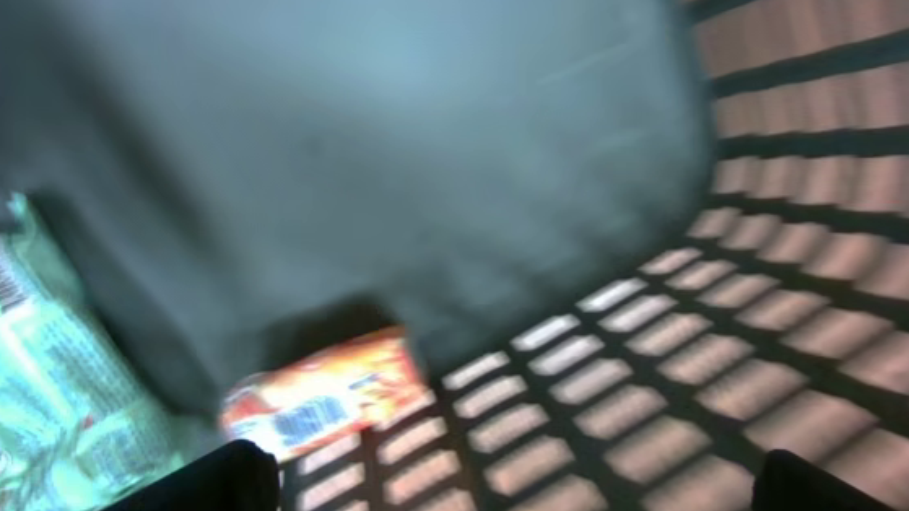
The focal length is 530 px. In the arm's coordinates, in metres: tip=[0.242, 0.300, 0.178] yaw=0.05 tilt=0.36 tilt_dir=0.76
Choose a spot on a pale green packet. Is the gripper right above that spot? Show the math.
Pale green packet: pixel (83, 445)
Spot straight below the gripper: (416, 285)
Offset right in the picture ~ -0.129 m
Offset up in the picture ~ -0.049 m
Picture right, in the arm's axes = (cos(yaw), sin(yaw)) = (cos(0.05), sin(0.05)) = (0.999, 0.050)
Picture up, in the arm's axes = (-sin(yaw), cos(yaw)) = (-0.050, 0.999)
Move = offset right * picture right + offset up * picture up = -0.129 * (0.999, 0.050) + (-0.049) * (-0.050, 0.999) = (-0.126, -0.055) m
Goal = tip + move = (0.242, 0.300) + (-0.126, -0.055) = (0.116, 0.245) m
Length of the move = sqrt((-0.126)**2 + (-0.055)**2) = 0.137 m
Lined up (within 0.02 m)? 0.137 >= 0.02, so no
